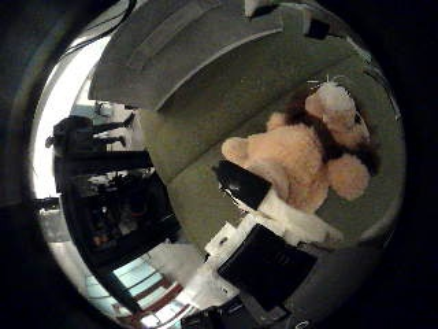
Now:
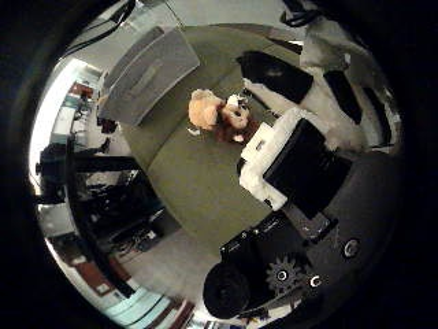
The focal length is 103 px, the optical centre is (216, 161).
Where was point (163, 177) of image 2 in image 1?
[193, 213]
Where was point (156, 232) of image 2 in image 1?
[170, 239]
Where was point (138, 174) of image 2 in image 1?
[155, 174]
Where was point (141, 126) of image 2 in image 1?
[163, 112]
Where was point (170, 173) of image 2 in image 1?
[206, 214]
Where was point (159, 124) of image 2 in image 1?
[196, 117]
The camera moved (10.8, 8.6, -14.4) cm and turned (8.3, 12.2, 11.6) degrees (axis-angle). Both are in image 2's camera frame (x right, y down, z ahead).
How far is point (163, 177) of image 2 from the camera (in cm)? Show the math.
Same point in image 1: (193, 213)
Lens distortion: small
Without the rotation = (193, 213) rotated by (-8.3, -12.2, -11.6) degrees = (180, 244)
Disparity in y = 244 - 177 = 67 px
Pixels from centre = 244 - 161 = 83 px
Depth = (focal length · move down - pixels from centre · move ahead) / disparity = (103 · 8.6 - 83 · (-14.4)) / 67 = (885.8 - (-1195.2)) / 67 = 2081 / 67 = 31.1 cm
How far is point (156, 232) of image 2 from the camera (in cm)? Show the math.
Same point in image 1: (170, 239)
Lens distortion: too large to triangulate
Depth ≈ 45.3 cm
